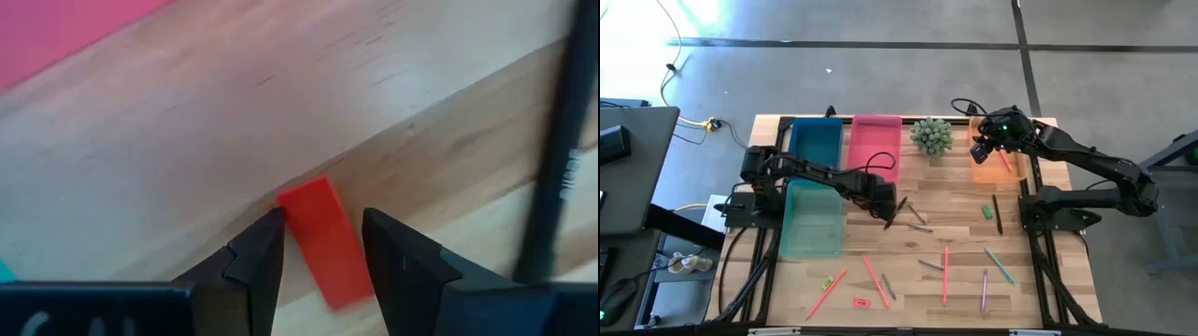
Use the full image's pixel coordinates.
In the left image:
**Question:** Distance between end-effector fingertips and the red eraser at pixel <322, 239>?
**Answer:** 8 millimetres.

